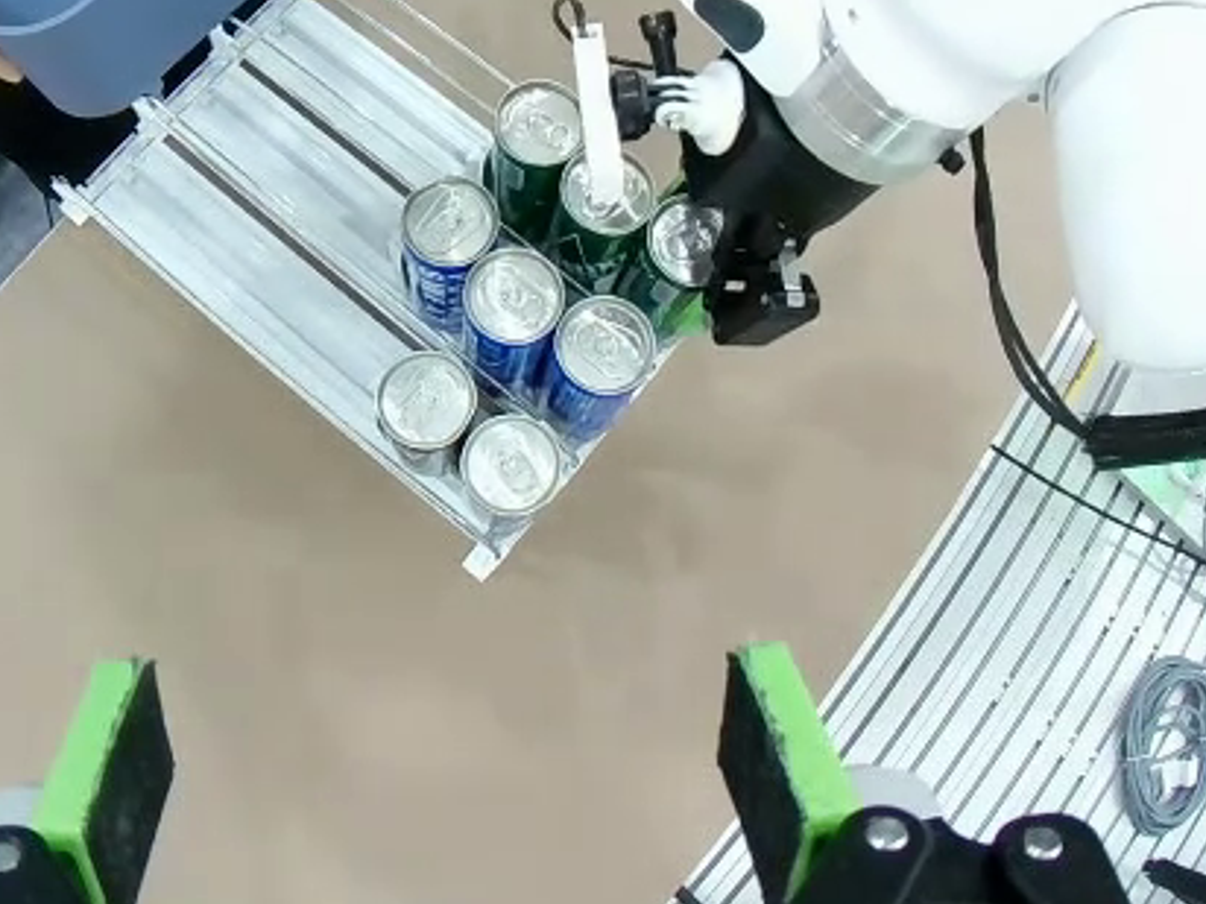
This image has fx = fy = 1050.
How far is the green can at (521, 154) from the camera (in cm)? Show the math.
True span ≈ 3.7 cm
Edge pixels: (497, 145), (562, 171)
Span in the image = √((562 − 497)² + (171 − 145)²) = 70 px
Depth = focal length × true span / span in the image = 1050 × 3.7 / 70 = 55.5 cm
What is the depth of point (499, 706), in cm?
62.0
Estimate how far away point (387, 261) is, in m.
0.68
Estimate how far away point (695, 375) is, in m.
0.67
